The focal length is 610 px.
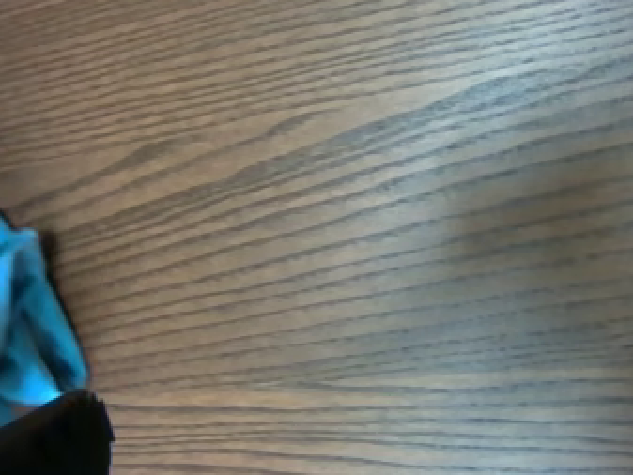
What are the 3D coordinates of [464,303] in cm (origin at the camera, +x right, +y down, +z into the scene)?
(6.2, 2.7, 25.1)

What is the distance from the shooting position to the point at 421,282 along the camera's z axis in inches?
10.09

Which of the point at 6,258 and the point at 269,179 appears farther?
the point at 6,258

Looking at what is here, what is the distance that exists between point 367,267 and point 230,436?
0.11 metres

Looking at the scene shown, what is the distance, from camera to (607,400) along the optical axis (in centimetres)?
23.6

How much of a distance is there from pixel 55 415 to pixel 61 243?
0.25 metres

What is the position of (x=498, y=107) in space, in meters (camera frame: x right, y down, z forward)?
(0.072, -0.051, 0.232)

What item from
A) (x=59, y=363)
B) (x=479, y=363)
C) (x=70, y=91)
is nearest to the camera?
(x=479, y=363)

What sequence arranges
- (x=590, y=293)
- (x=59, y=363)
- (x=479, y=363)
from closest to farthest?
(x=590, y=293) → (x=479, y=363) → (x=59, y=363)

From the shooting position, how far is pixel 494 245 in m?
0.24

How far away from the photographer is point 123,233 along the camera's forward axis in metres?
0.31

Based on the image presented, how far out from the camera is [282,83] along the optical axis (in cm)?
26.3

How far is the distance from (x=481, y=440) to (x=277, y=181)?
0.14 metres

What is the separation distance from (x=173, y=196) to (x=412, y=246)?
115 millimetres

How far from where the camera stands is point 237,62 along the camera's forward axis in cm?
26.9

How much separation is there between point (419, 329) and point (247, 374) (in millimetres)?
87

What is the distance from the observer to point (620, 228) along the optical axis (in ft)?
0.73

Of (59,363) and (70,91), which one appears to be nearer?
(70,91)

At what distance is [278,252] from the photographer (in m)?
0.28

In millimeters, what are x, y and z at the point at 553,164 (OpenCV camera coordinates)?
(93, -29, 228)

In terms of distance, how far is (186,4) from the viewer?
0.27 meters

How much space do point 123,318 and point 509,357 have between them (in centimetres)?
18.7

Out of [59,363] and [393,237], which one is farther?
[59,363]
